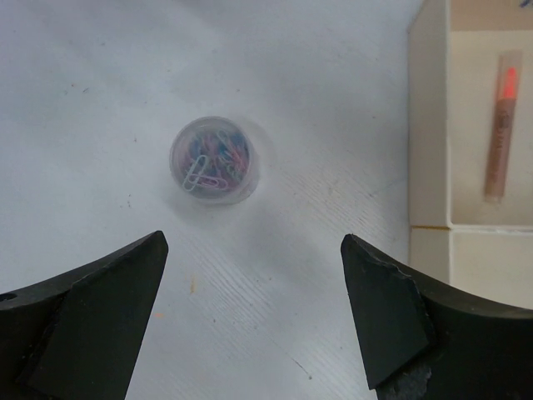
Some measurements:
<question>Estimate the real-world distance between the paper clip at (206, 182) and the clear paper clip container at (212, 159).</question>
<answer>Approximately 0.018 m.</answer>
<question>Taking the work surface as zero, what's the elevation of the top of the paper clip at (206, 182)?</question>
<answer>Approximately 0.035 m.</answer>
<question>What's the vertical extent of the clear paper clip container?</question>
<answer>Approximately 0.042 m.</answer>
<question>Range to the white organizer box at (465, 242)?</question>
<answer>Approximately 0.254 m.</answer>
